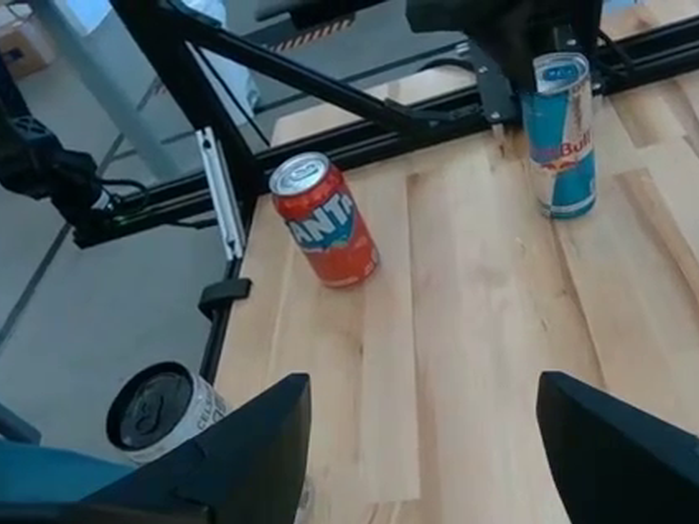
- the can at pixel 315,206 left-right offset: 3 inches to the left
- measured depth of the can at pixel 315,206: 18 inches
